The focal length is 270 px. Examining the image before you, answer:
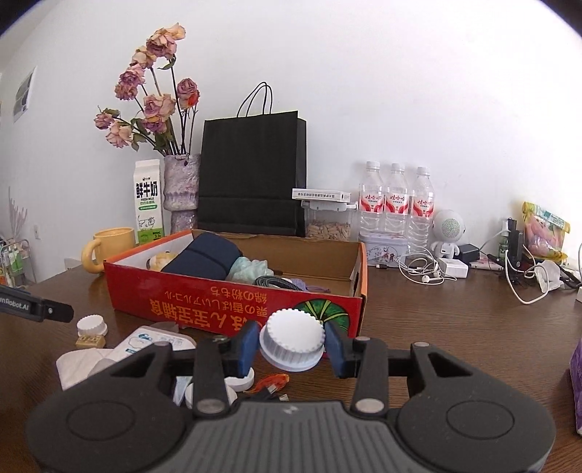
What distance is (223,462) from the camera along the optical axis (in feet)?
0.124

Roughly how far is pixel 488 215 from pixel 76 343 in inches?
34.27

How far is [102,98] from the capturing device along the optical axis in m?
0.750

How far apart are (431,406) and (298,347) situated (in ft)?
0.259

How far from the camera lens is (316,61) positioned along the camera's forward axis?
57.6 centimetres

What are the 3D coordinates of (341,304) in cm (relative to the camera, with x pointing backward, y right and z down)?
(-23.3, 4.3, 3.7)

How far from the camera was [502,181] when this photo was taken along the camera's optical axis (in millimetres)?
541

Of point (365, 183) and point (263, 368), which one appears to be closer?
point (263, 368)

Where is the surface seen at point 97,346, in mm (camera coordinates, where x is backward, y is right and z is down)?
(-222, -206, 89)

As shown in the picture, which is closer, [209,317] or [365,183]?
[209,317]

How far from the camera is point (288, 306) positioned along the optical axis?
0.246 meters

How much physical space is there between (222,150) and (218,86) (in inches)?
10.10

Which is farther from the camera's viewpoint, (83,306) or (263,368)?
(83,306)

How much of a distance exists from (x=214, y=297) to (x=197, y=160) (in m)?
0.495

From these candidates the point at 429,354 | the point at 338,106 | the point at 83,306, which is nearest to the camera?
the point at 429,354

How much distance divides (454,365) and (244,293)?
0.206 metres

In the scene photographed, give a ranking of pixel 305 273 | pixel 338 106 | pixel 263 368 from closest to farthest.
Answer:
pixel 263 368, pixel 305 273, pixel 338 106

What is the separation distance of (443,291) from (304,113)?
0.538 meters

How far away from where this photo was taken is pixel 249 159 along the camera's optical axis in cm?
58.8

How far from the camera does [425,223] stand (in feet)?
1.923

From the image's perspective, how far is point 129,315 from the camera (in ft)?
1.022

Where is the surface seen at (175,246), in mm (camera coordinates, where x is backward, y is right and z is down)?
(-456, -209, -30)

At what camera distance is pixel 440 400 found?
52 millimetres
